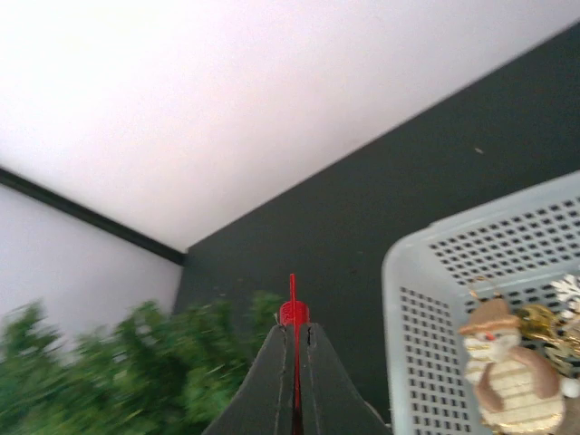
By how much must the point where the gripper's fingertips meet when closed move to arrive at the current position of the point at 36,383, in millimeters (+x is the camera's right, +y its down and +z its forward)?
(-157, 69, 122)

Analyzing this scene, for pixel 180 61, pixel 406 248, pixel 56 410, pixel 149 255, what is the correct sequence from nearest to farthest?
pixel 56 410, pixel 406 248, pixel 180 61, pixel 149 255

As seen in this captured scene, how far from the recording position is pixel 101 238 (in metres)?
0.928

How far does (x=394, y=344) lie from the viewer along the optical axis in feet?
1.126

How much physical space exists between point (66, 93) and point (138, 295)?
1.744 feet

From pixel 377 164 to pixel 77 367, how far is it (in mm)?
545

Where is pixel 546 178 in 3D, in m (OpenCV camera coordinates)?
(0.312, -0.049, 0.422)

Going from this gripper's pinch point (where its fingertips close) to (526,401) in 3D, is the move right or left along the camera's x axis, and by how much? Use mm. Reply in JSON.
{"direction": "right", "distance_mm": 215}

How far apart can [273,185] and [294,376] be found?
74.4 cm

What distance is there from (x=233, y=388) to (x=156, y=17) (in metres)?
0.519

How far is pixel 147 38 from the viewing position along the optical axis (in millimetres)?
543

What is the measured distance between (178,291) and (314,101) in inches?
24.47

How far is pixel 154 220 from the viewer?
94.3 centimetres

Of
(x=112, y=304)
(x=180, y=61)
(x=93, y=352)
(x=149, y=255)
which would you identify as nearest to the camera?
(x=93, y=352)

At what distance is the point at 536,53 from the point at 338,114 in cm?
30.5

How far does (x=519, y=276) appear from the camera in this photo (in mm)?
377

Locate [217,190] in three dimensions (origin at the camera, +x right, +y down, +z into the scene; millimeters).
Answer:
(-160, -65, 832)

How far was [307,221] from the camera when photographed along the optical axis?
0.704 metres

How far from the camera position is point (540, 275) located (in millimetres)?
367

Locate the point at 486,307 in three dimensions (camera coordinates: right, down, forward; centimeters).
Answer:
(21.8, 9.7, 38.3)

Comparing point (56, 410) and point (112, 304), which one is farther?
point (112, 304)

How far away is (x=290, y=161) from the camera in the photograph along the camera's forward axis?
2.447ft

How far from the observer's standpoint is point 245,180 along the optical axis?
801 mm

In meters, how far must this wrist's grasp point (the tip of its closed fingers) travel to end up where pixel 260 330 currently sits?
0.284

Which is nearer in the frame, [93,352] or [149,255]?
[93,352]

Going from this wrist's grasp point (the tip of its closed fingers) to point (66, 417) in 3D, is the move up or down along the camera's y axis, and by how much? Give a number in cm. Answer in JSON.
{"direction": "down", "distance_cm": 8.8}

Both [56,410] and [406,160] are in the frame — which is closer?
[56,410]
